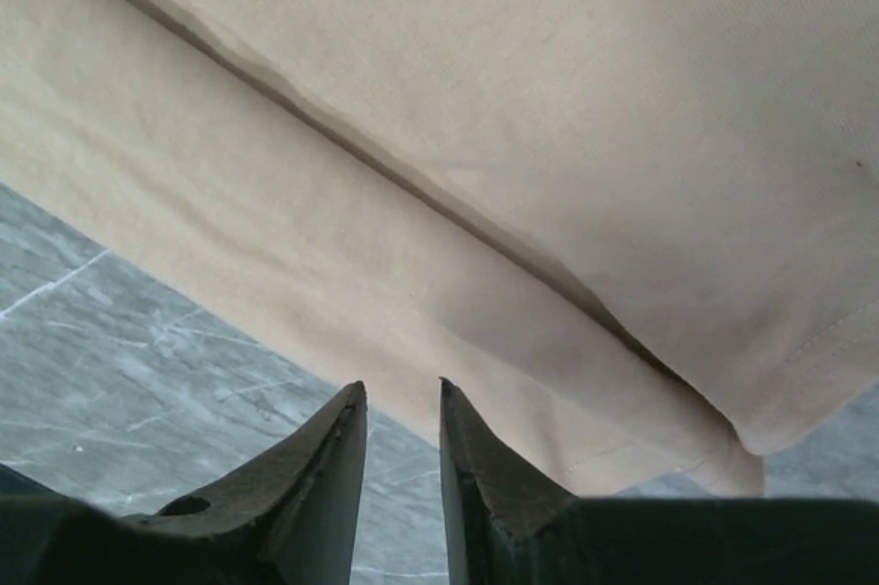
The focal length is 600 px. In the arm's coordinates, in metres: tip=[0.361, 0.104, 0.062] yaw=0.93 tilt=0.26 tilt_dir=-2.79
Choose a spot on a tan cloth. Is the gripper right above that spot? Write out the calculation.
Tan cloth: at (710, 204)
Spot straight below the gripper: (439, 282)
Offset right in the picture ~ 0.068 m
Offset up in the picture ~ 0.037 m
Picture right, in the arm's axes = (cos(yaw), sin(yaw)) = (cos(0.93), sin(0.93)) = (0.598, 0.802)
Picture up, in the arm's axes = (-sin(yaw), cos(yaw)) = (-0.802, 0.598)
Move = offset right * picture right + offset up * picture up = 0.068 * (0.598, 0.802) + 0.037 * (-0.802, 0.598) = (0.011, 0.077) m
New position = tip + move = (0.361, 0.104) + (0.011, 0.077) = (0.372, 0.181) m
Distance to move = sqrt(0.011**2 + 0.077**2) = 0.078 m
Lined up (within 0.02 m)? 0.078 >= 0.02, so no
